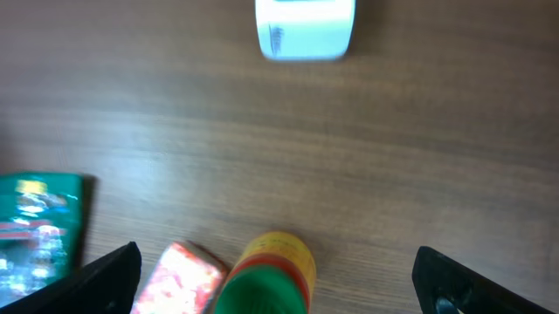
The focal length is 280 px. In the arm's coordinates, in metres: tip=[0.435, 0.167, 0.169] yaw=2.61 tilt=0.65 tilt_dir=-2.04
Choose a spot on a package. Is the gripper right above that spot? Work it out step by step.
Package: at (189, 274)
Where the gripper would land: (285, 235)
Offset right in the picture ≈ -0.086 m
Offset up in the picture ≈ -0.034 m
Picture right, in the arm's axes = (cos(yaw), sin(yaw)) = (cos(2.61), sin(2.61)) = (-0.862, 0.507)
Picture up, in the arm's axes = (-sin(yaw), cos(yaw)) = (-0.507, -0.862)
Move = offset right · picture right + offset up · picture up = -0.086 · (-0.862, 0.507) + (-0.034) · (-0.507, -0.862) = (0.091, -0.014) m
Goal = tip + move = (0.435, 0.167) + (0.091, -0.014) = (0.526, 0.153) m
Length of the move = √(0.091² + (-0.014)²) = 0.092 m
Lined up (within 0.02 m)? 0.092 ≥ 0.02, so no
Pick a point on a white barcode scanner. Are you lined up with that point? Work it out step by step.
White barcode scanner: at (306, 26)
Where the gripper would land: (285, 235)
Offset right in the picture ≈ 0.019 m
Offset up in the picture ≈ 0.187 m
Picture right, in the arm's axes = (cos(yaw), sin(yaw)) = (cos(2.61), sin(2.61)) = (-0.862, 0.507)
Picture up, in the arm's axes = (-sin(yaw), cos(yaw)) = (-0.507, -0.862)
Move = offset right · picture right + offset up · picture up = 0.019 · (-0.862, 0.507) + 0.187 · (-0.507, -0.862) = (-0.111, -0.152) m
Goal = tip + move = (0.435, 0.167) + (-0.111, -0.152) = (0.324, 0.015) m
Length of the move = √((-0.111)² + (-0.152)²) = 0.188 m
Lined up (within 0.02 m)? 0.188 ≥ 0.02, so no
